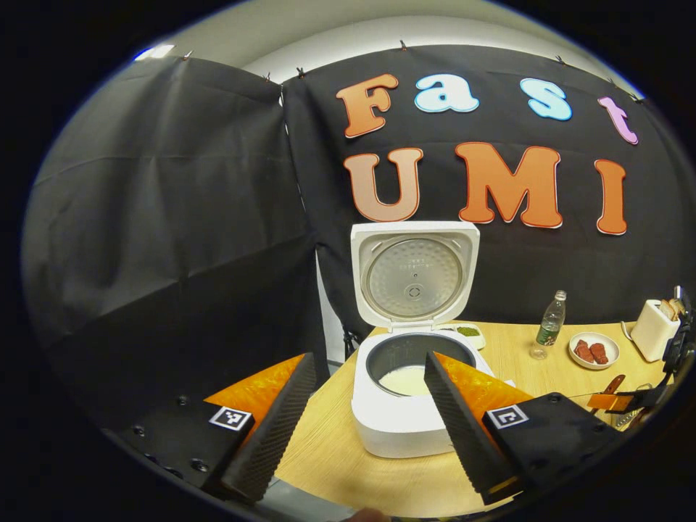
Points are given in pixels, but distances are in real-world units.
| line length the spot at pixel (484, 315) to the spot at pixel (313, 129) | 47.6 inches |
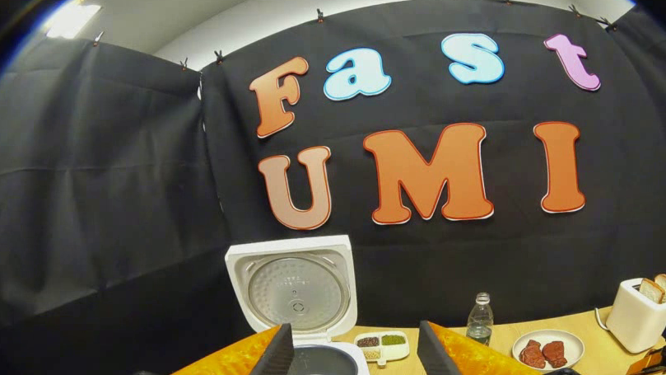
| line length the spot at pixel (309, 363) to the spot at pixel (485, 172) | 28.4 inches |
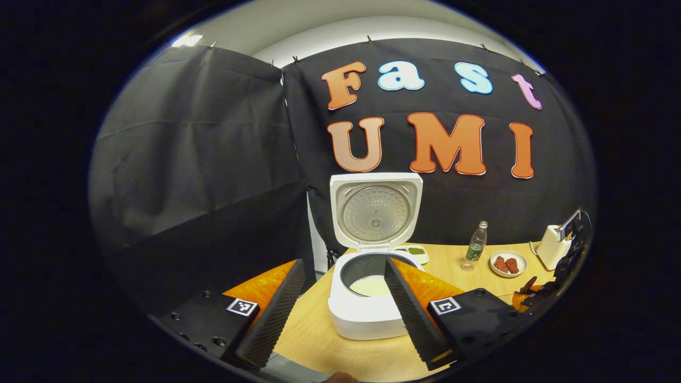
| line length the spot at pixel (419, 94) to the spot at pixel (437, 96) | 3.4 inches |
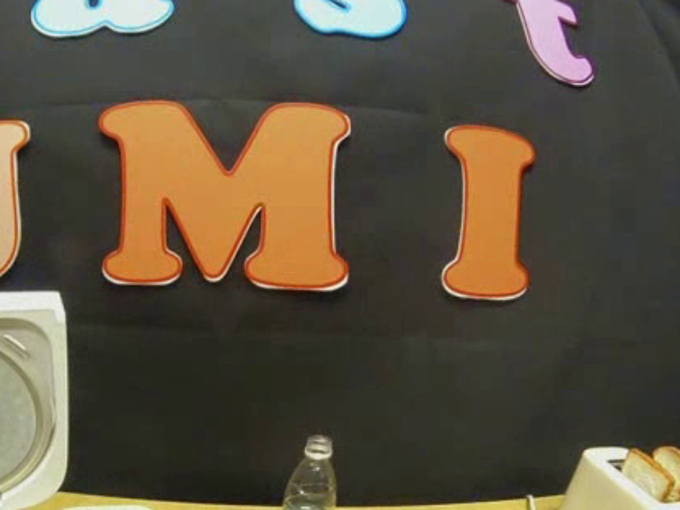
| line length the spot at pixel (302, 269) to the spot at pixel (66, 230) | 14.6 inches |
